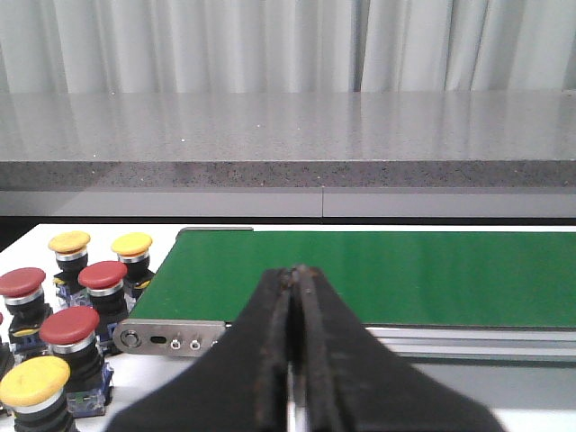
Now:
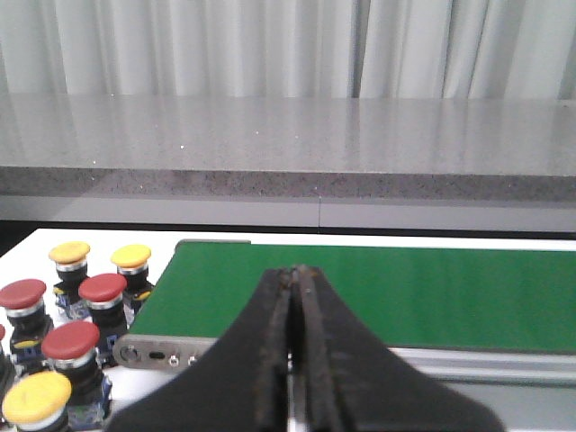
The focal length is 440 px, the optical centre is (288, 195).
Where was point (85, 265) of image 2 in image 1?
[85, 254]
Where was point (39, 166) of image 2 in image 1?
[39, 160]
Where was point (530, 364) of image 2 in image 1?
[542, 343]
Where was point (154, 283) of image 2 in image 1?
[155, 271]
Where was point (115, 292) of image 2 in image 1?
[116, 278]
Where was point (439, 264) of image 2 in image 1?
[445, 247]
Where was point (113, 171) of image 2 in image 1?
[114, 164]
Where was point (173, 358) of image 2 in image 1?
[174, 342]
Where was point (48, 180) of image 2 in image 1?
[48, 174]
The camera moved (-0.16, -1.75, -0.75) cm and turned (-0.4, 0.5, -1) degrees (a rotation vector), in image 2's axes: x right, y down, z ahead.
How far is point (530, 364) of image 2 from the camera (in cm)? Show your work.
In image 1: (542, 343)
Lens distortion: small
With the camera's turn undone = (542, 343) rotated by (0.4, -0.5, 1) degrees = (534, 343)
Shift in y = 343 - 364 = -21 px
Pixels from centre = 343 - 195 = 148 px
Depth = (focal length * move down - pixels from centre * move ahead) / shift = (440 * (-1.75) - 148 * (-0.75)) / (-21) = (-770 - (-111)) / (-21) = -659 / (-21) = 31.4 cm
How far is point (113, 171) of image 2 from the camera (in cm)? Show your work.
In image 1: (114, 164)
Lens distortion: small
With the camera's turn undone = (114, 164) rotated by (0.4, -0.5, 1) degrees = (110, 158)
Shift in y = 158 - 171 = -13 px
Pixels from centre = 158 - 195 = -37 px
Depth = (focal length * move down - pixels from centre * move ahead) / shift = (440 * (-1.75) - (-37) * (-0.75)) / (-13) = (-770 - 27.75) / (-13) = -797.75 / (-13) = 61.4 cm
